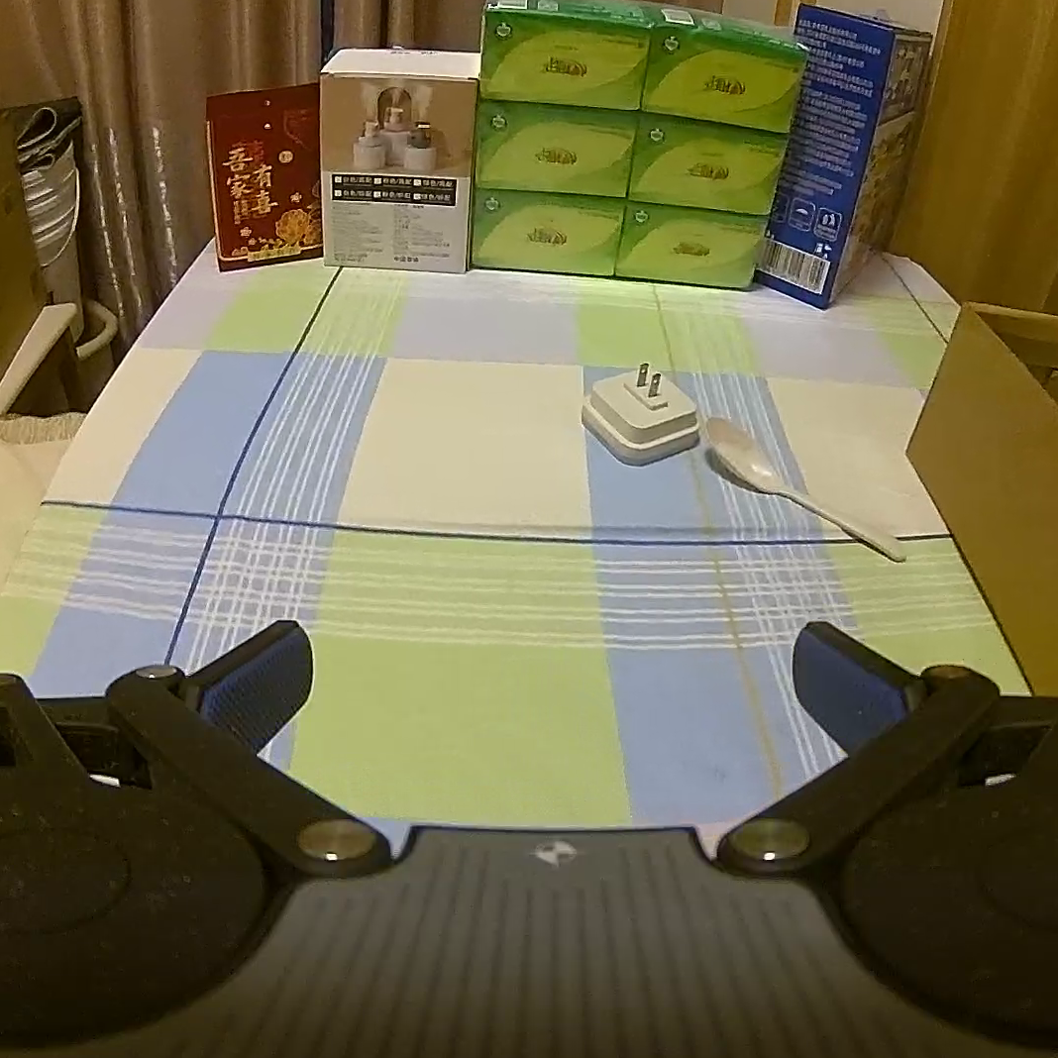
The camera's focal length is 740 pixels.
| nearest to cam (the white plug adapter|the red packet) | The white plug adapter |
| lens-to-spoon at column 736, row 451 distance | 0.47 meters |
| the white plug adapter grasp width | 0.07 meters |
